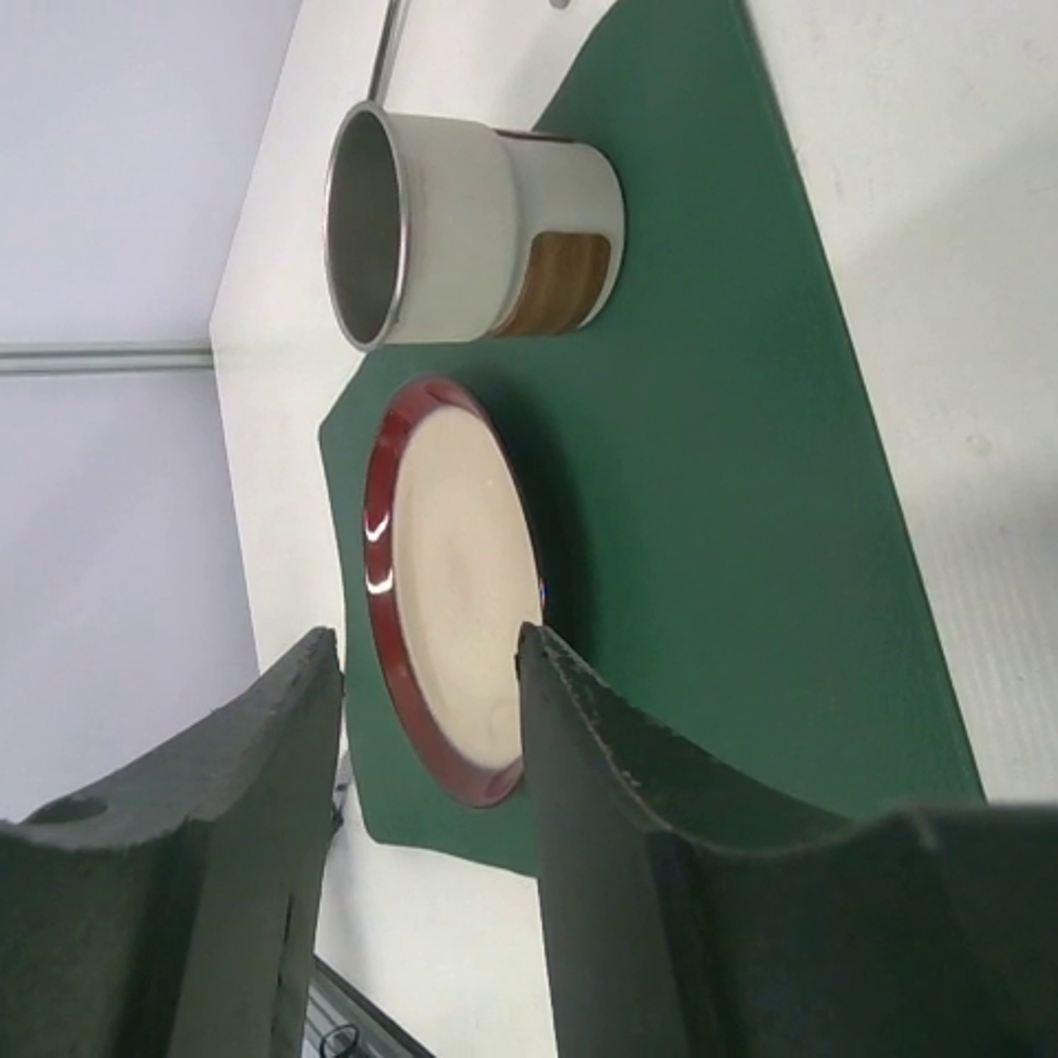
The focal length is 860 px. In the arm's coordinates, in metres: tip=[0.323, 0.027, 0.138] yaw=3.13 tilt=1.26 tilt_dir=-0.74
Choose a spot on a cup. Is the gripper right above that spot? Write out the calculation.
Cup: pixel (468, 230)
Going straight down, the gripper lands at: (929, 572)
Offset right in the picture ≈ -0.112 m
Offset up in the picture ≈ 0.087 m
Picture right, in the arm's axes = (cos(yaw), sin(yaw)) = (cos(3.13), sin(3.13)) = (-1.000, 0.012)
Picture up, in the arm's axes = (-sin(yaw), cos(yaw)) = (-0.012, -1.000)
Move = offset right * picture right + offset up * picture up = -0.112 * (-1.000, 0.012) + 0.087 * (-0.012, -1.000) = (0.111, -0.088) m
New position = tip + move = (0.323, 0.027) + (0.111, -0.088) = (0.434, -0.061) m
Length of the move = sqrt(0.111^2 + (-0.088)^2) = 0.142 m
Lined up (within 0.02 m)? 0.142 >= 0.02, so no
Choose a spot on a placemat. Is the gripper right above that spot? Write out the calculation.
Placemat: pixel (693, 441)
Going straight down, the gripper lands at: (929, 572)
Offset right in the picture ≈ -0.082 m
Offset up in the picture ≈ 0.024 m
Picture right, in the arm's axes = (cos(yaw), sin(yaw)) = (cos(3.13), sin(3.13)) = (-1.000, 0.012)
Picture up, in the arm's axes = (-sin(yaw), cos(yaw)) = (-0.012, -1.000)
Move = offset right * picture right + offset up * picture up = -0.082 * (-1.000, 0.012) + 0.024 * (-0.012, -1.000) = (0.082, -0.025) m
New position = tip + move = (0.323, 0.027) + (0.082, -0.025) = (0.405, 0.002) m
Length of the move = sqrt(0.082^2 + (-0.025)^2) = 0.086 m
Lined up (within 0.02 m)? 0.086 >= 0.02, so no
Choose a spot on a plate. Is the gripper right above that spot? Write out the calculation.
Plate: pixel (448, 549)
Going straight down, the gripper lands at: (929, 572)
Offset right in the picture ≈ -0.245 m
Offset up in the picture ≈ -0.041 m, after correcting for the viewing angle (in raw pixels, the point is above the landing spot)
Picture right, in the arm's axes = (cos(yaw), sin(yaw)) = (cos(3.13), sin(3.13)) = (-1.000, 0.012)
Picture up, in the arm's axes = (-sin(yaw), cos(yaw)) = (-0.012, -1.000)
Move = offset right * picture right + offset up * picture up = -0.245 * (-1.000, 0.012) + (-0.041) * (-0.012, -1.000) = (0.245, 0.038) m
New position = tip + move = (0.323, 0.027) + (0.245, 0.038) = (0.568, 0.065) m
Length of the move = sqrt(0.245^2 + 0.038^2) = 0.248 m
Lined up (within 0.02 m)? 0.248 >= 0.02, so no
